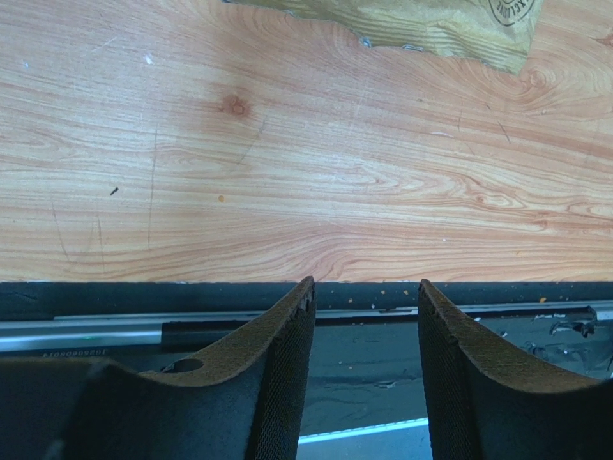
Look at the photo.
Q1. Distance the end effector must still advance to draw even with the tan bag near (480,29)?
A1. Roughly 152 millimetres.

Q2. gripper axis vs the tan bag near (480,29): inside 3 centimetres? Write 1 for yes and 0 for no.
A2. 0

